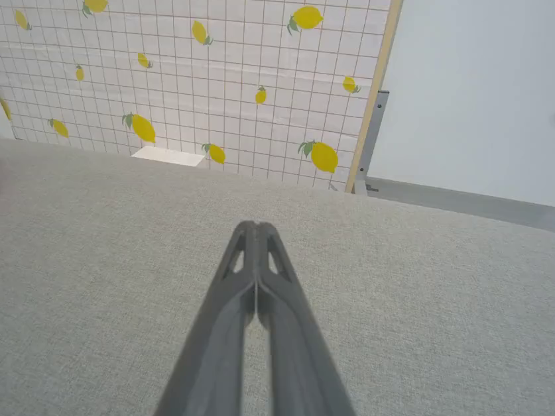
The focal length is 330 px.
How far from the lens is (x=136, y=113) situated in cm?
99.0

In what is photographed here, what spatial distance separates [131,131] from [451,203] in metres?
1.094

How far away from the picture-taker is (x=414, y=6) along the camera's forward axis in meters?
0.880

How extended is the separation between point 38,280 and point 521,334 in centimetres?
43.4

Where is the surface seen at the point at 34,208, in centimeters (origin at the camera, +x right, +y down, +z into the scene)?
(-28.4, 0.1, 35.4)

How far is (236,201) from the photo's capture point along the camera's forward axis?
0.417 metres

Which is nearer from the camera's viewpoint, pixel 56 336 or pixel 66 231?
pixel 56 336

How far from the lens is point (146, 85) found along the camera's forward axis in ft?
3.061

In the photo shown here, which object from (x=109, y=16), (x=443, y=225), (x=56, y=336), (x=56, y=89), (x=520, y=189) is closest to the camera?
(x=56, y=336)

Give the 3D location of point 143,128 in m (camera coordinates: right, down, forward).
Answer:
(-0.431, -0.257, 1.014)

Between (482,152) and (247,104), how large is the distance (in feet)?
2.414

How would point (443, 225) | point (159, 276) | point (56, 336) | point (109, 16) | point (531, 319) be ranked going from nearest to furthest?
point (56, 336) < point (159, 276) < point (531, 319) < point (443, 225) < point (109, 16)

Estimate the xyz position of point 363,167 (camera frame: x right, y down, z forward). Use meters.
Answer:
(0.288, -0.136, 1.133)

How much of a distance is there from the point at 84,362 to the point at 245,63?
2.659 feet

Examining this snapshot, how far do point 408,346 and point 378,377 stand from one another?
0.042m

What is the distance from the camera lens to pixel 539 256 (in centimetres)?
42.0

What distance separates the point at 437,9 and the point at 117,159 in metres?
0.897

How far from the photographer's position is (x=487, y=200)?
113.4cm

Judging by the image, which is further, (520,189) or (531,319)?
(520,189)

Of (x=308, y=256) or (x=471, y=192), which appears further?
(x=471, y=192)

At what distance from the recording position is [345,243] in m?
0.371

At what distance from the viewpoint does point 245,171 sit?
3.340 feet

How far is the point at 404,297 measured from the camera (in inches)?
12.40
